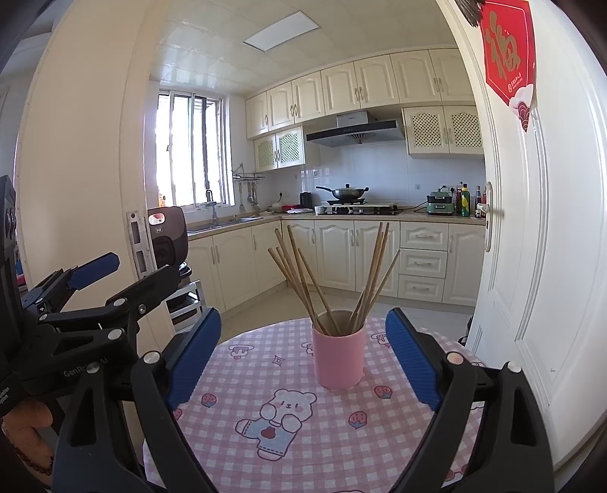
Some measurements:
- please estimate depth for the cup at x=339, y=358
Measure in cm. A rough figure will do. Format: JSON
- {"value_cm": 30}
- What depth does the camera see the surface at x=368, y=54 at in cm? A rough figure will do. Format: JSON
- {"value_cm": 157}
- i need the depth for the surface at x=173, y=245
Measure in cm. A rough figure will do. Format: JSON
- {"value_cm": 85}
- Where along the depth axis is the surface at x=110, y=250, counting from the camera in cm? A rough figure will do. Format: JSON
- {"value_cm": 32}
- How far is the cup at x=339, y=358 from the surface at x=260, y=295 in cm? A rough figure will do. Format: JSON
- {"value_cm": 201}
